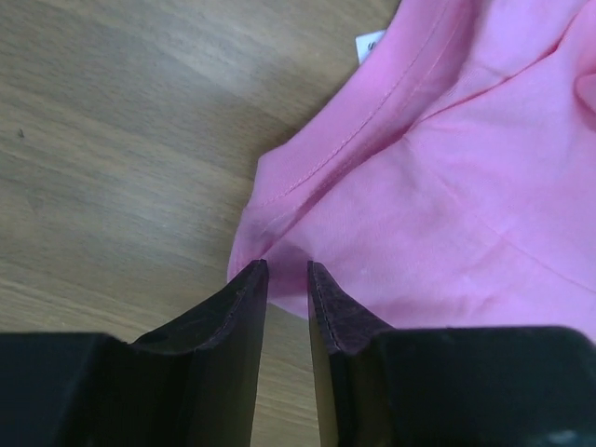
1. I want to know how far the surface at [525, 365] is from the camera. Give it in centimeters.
3.2 centimeters
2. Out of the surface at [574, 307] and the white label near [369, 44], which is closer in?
the white label near [369, 44]
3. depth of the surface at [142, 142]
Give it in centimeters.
14.2 centimeters
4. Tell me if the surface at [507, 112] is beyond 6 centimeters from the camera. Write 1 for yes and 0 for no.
1
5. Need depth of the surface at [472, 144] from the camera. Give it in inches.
5.5 inches
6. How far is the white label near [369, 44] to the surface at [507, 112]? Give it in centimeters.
5.8 centimeters
